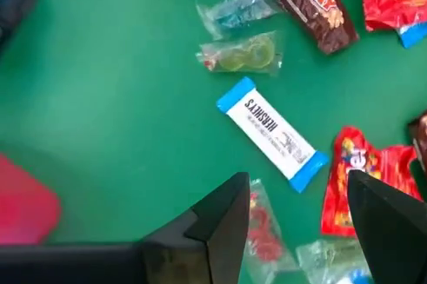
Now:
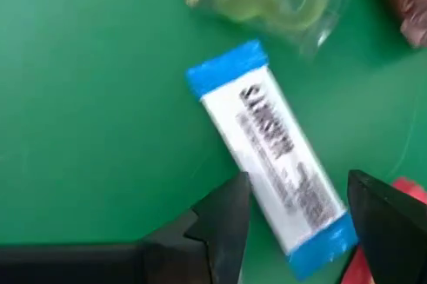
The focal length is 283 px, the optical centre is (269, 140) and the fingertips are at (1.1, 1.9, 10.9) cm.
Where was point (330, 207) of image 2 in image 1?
[306, 149]
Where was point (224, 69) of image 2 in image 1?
[234, 95]
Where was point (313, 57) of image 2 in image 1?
[278, 76]
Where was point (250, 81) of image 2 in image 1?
[248, 98]
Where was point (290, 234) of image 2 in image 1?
[287, 168]
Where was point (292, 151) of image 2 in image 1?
[278, 126]
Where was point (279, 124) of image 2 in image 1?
[267, 115]
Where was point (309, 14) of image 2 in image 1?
[267, 57]
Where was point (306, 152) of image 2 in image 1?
[285, 124]
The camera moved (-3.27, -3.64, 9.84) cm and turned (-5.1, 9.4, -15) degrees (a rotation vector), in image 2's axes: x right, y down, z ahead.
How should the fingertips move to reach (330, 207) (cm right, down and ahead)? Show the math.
Same point in image 1: (306, 149)
Lens distortion: small
Without the rotation = (306, 149) rotated by (5.1, -9.4, 15) degrees = (260, 127)
Parallax in y = 127 - 207 = -80 px
Pixels from centre = 127 - 140 = -13 px
Depth = (focal length · move down - pixels from centre · move ahead) / parallax = (283 · (-3.64) - (-13) · 9.84) / (-80) = (-1030.12 - (-127.92)) / (-80) = -902.2 / (-80) = 11.3 cm
Right of the camera = (x - centre x) · depth / focal length = (330 - 269) · 11.3 / 283 = 2.4 cm
Down from the camera = (y - centre y) · depth / focal length = (207 - 140) · 11.3 / 283 = 2.7 cm
Offset = (right, down, depth) - fingertips = (2.4, 2.7, 11.3) - (1.1, 1.9, 10.9) = (1.3, 0.8, 0.4) cm
Would the fingertips close on that exact spot? yes
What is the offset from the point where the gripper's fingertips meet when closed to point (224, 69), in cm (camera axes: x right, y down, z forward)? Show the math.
Same point in image 1: (234, 95)
Lens distortion: small
Without the rotation = (234, 95) rotated by (5.1, -9.4, 15) degrees = (202, 53)
Parallax in x = 202 - 224 = -22 px
Pixels from centre = 202 - 269 = -67 px
Depth = (focal length · move right - pixels from centre · move ahead) / parallax = (283 · (-3.27) - (-67) · 9.84) / (-22) = (-925.41 - (-659.28)) / (-22) = -266.13 / (-22) = 12.1 cm
Right of the camera = (x - centre x) · depth / focal length = (224 - 269) · 12.1 / 283 = -1.9 cm
Down from the camera = (y - centre y) · depth / focal length = (69 - 140) · 12.1 / 283 = -3.0 cm
Offset = (right, down, depth) - fingertips = (-1.9, -3.0, 12.1) - (1.1, 1.9, 10.9) = (-3.0, -4.9, 1.2) cm
Would the fingertips close on that exact spot? no
